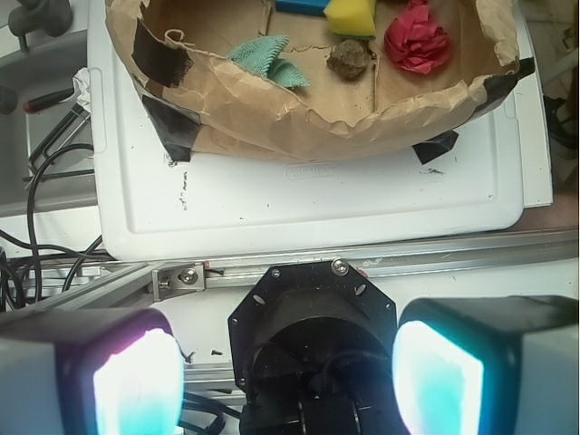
Q1. What's the depth to point (108, 112)? I need it in meters. Format: JSON
A1. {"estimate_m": 0.285}

Q2. How far into the scene is the metal rail seen at (381, 258), counting from the camera? I need it in meters. Format: JSON
A2. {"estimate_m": 0.279}

Q3. Point (345, 115) — depth? I need it in meters. Format: JSON
A3. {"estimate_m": 0.282}

Q4. Where along the depth axis is point (541, 49), counting from the camera? I need it in meters. Format: JSON
A4. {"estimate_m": 0.280}

